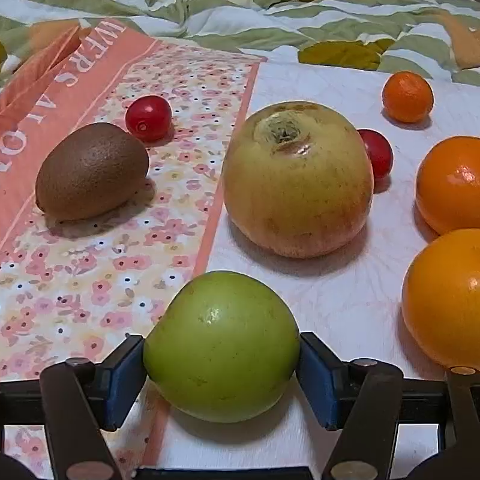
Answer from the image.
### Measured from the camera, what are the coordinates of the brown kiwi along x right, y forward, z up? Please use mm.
-64, 219, 38

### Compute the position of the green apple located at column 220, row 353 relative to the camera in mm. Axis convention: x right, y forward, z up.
-1, 125, -32

